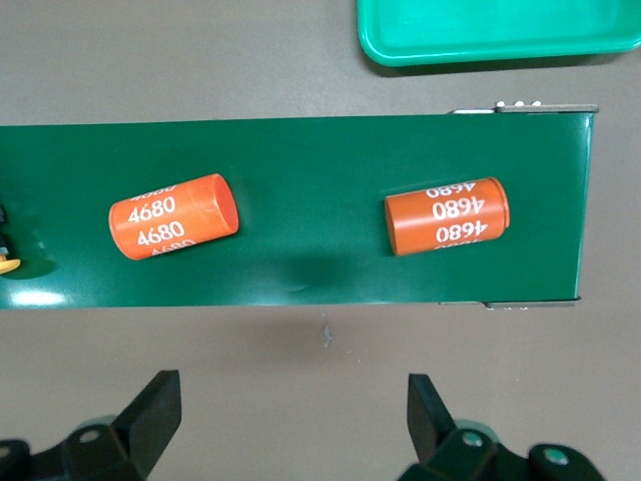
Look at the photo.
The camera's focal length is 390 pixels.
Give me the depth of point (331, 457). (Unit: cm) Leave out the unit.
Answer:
42.8
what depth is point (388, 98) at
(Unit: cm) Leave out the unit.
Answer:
35.9
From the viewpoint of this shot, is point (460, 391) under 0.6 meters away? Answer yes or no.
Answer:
Yes
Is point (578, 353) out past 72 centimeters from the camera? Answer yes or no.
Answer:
No
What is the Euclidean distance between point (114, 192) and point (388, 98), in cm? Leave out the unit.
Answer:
25.0
